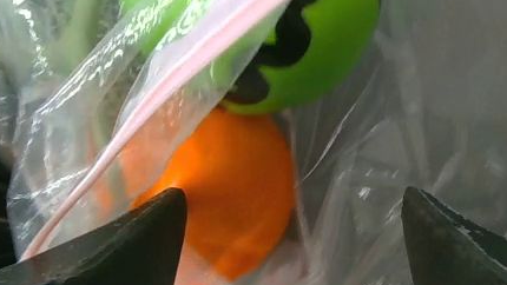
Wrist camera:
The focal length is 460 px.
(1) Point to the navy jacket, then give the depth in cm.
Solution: This image doesn't seem to have a navy jacket in it.
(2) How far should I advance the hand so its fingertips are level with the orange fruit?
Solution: about 0.7 centimeters
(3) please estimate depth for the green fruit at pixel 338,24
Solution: about 13.9 centimeters
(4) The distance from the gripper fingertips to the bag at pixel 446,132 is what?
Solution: about 7.5 centimeters
